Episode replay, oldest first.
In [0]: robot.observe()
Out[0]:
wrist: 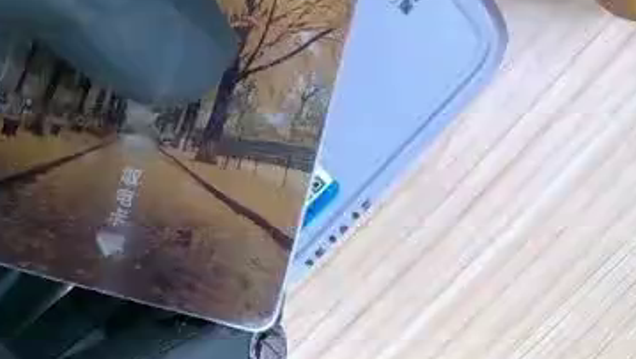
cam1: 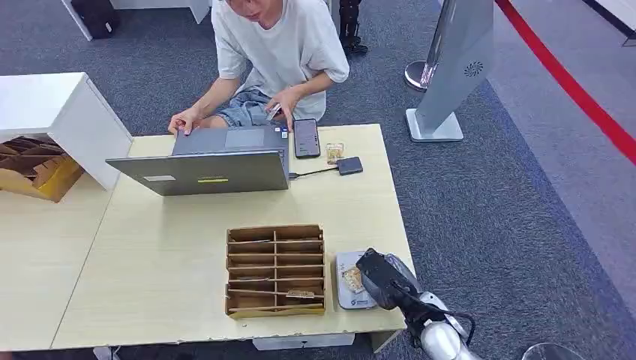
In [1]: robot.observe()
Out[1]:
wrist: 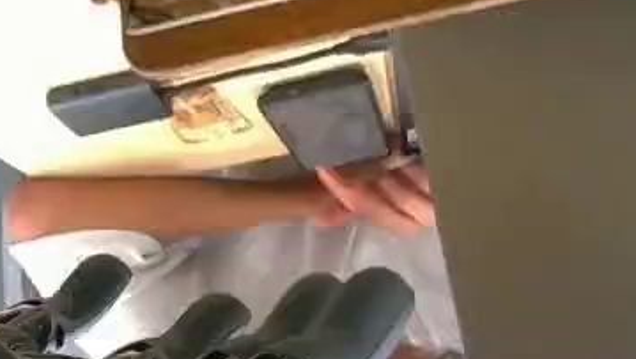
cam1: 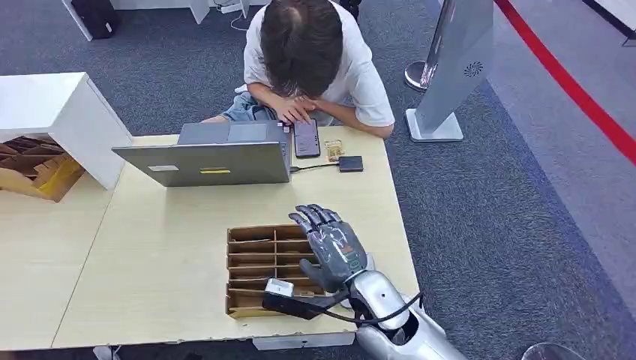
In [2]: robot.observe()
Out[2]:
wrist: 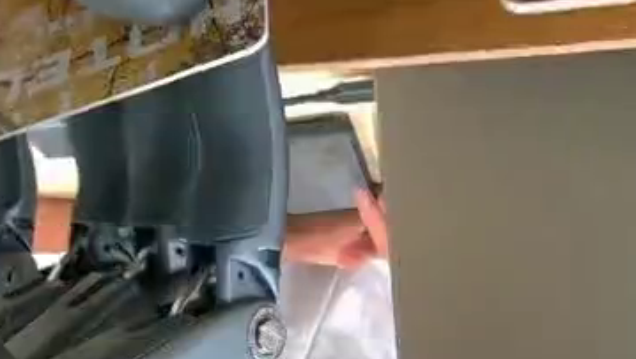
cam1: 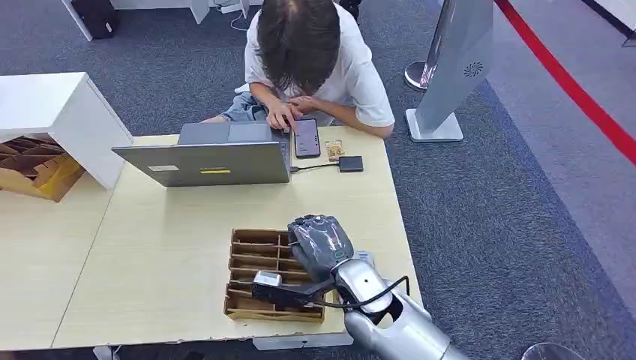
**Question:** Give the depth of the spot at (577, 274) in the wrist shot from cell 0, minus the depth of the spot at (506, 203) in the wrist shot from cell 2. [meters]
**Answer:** -0.041 m.

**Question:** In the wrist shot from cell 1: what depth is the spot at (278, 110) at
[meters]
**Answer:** Approx. 0.509 m.

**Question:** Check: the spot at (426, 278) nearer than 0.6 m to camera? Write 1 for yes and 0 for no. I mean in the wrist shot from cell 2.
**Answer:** 1

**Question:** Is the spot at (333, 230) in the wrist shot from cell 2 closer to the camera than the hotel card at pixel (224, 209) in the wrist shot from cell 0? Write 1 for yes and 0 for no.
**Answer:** 0

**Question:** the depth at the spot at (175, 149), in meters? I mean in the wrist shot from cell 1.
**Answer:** Approx. 0.569 m.

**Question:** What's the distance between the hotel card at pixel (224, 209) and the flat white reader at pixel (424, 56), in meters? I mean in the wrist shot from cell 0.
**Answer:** Approx. 0.078 m.

